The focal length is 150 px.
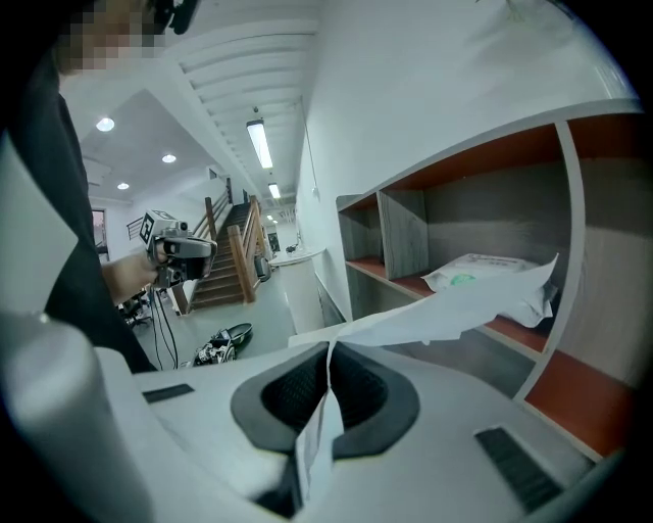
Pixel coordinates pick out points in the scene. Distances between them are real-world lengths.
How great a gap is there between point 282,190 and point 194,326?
3.56 m

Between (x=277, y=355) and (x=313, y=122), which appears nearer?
(x=277, y=355)

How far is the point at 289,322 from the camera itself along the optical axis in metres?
1.70

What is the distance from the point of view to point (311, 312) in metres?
1.34

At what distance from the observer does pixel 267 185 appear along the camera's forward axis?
377.9 cm

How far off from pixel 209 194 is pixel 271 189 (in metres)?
2.31

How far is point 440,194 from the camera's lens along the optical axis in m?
0.28

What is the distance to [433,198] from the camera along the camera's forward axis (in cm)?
30.5

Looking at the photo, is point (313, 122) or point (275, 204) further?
point (275, 204)

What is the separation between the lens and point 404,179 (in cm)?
23.9

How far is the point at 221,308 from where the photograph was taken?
225.4cm

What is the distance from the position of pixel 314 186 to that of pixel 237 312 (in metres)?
2.08

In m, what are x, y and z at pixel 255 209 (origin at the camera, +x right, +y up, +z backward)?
(-1.954, 1.444, -3.768)

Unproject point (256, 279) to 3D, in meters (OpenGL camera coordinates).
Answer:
(-1.659, -0.357, -3.344)

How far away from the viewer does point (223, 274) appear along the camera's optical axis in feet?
9.17

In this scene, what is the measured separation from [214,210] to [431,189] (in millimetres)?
5418
